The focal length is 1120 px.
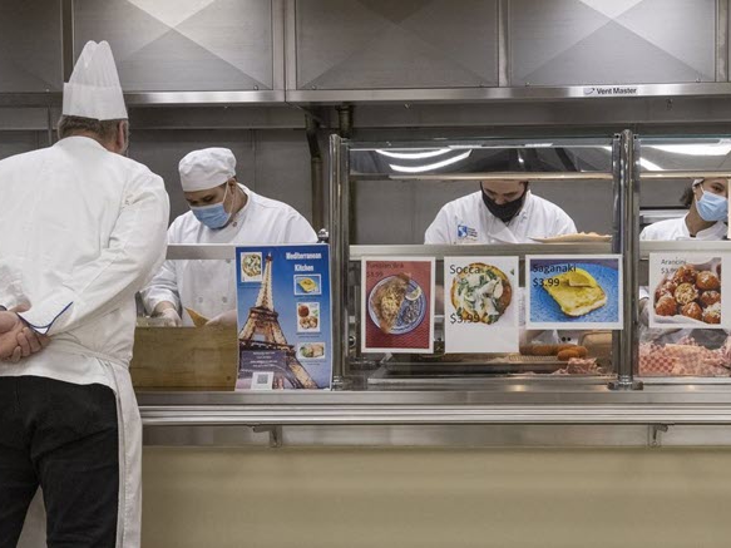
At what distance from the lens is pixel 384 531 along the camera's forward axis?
2902 mm

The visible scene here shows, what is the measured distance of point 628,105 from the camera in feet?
17.5

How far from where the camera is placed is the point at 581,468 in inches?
111

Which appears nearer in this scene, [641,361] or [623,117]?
[641,361]

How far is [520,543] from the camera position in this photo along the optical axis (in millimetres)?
2856

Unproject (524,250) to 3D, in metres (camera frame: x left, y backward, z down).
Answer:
(-0.40, -2.79, -0.06)

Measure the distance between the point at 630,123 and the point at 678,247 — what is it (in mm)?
2782

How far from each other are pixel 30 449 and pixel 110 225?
52 centimetres

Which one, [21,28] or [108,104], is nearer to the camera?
[108,104]

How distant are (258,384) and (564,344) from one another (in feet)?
2.63

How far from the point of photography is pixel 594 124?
212 inches

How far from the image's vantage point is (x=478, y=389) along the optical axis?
279 centimetres

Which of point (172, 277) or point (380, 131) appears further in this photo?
point (380, 131)

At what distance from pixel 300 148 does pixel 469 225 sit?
7.19 ft

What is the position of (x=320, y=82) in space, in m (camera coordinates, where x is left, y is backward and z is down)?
(0.20, -5.05, -0.86)

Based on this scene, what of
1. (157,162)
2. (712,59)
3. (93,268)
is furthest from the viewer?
(157,162)

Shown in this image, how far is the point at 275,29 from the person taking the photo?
5.06m

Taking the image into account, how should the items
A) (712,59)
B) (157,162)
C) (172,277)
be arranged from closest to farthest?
(172,277), (712,59), (157,162)

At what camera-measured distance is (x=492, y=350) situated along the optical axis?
282 cm

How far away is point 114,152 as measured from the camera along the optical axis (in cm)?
272

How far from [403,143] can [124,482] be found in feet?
3.37

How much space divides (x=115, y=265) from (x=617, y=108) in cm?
348

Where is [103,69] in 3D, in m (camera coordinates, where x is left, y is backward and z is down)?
(0.59, -2.61, -0.47)
